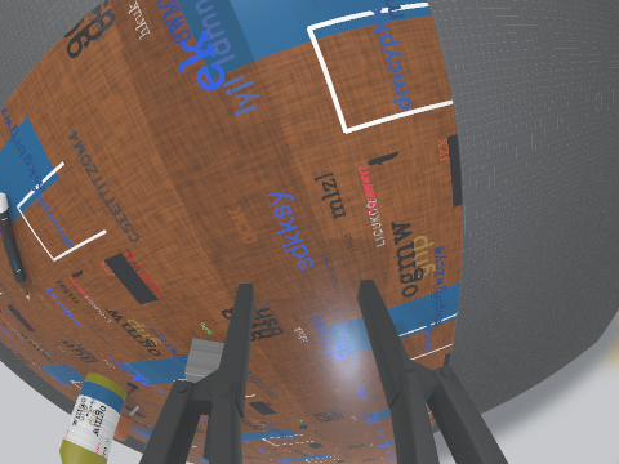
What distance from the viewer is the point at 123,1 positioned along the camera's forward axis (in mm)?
83

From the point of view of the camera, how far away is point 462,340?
165.4 centimetres

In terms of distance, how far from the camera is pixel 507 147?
92.7 cm

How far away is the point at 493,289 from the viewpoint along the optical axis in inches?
54.70

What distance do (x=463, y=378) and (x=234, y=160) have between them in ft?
9.16

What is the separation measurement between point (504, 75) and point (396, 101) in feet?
3.58

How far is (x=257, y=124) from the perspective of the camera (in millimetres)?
131

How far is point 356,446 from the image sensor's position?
18.60 inches

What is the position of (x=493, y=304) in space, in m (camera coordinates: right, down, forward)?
(1.182, 0.460, 1.476)

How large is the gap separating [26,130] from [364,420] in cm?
52.8

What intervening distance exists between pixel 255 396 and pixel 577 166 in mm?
1768

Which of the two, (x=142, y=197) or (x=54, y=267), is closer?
(x=142, y=197)

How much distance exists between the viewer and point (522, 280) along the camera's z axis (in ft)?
4.57

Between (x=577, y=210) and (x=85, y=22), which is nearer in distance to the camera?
(x=85, y=22)

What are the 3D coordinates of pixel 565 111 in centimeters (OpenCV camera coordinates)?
(122.2, -55.9, 83.2)

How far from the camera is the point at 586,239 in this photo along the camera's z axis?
1296mm

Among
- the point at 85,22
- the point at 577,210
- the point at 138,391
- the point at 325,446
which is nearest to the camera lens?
the point at 85,22
